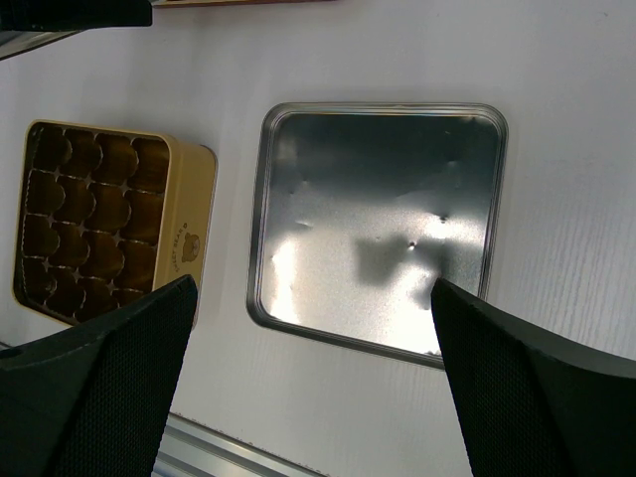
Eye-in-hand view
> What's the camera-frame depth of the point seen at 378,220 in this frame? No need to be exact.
Roughly 297 mm.
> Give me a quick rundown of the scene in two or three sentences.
A shiny, shallow metal tray sits on a pale surface with nothing in it. To its left is a yellowish box with a dark brown compartment grid and a small bear picture on its side. Black gripper fingers come in from the lower corners, and other items are partly cut off at the top edge.
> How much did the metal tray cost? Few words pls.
Can't tell from a photo.
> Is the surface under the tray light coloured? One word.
Yes
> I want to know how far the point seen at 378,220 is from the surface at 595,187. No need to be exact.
Roughly 142 mm.
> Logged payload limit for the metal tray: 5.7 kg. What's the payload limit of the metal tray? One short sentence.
The metal tray's payload limit is 5.7 kg.
